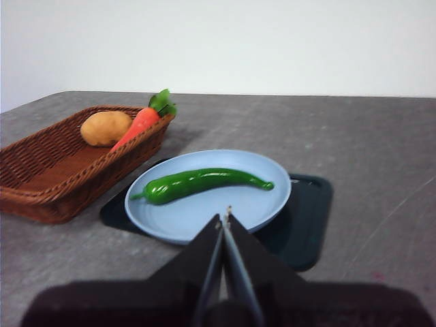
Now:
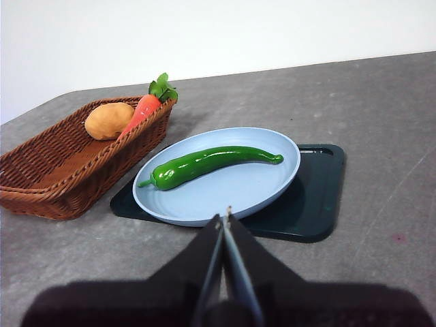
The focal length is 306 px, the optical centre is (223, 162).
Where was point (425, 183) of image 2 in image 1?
[404, 225]
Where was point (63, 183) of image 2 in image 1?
[57, 189]
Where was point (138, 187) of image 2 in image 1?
[130, 199]
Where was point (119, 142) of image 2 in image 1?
[116, 152]
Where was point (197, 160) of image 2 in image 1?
[191, 178]
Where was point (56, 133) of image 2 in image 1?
[51, 134]
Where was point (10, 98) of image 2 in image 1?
[3, 90]
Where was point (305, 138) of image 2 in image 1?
[295, 168]
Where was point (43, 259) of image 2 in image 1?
[27, 262]
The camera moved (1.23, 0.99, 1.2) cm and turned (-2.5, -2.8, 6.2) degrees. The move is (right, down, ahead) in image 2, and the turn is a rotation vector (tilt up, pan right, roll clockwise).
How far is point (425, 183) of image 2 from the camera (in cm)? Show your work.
Same point in image 1: (404, 225)
Lens distortion: small
Corrected for the turn = (404, 225) rotated by (2.5, 2.8, -6.2) degrees = (429, 192)
Shift in y = 192 − 183 = 9 px, too small to triangulate
Depth by eye ≈ 30.9 cm
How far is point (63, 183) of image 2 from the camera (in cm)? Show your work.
Same point in image 1: (57, 189)
Lens distortion: small
Corrected for the turn = (57, 189) rotated by (2.5, 2.8, -6.2) degrees = (79, 192)
Shift in x = 79 − 63 = 16 px
Pixels from centre = 79 − 223 = -144 px
Depth = (focal length × move right − pixels from centre × move ahead) ÷ shift = (306 × 1.23 − (-144) × 1.2) ÷ 16 = (376.38 − (-172.8)) ÷ 16 = 549.18 ÷ 16 = 34.3 cm
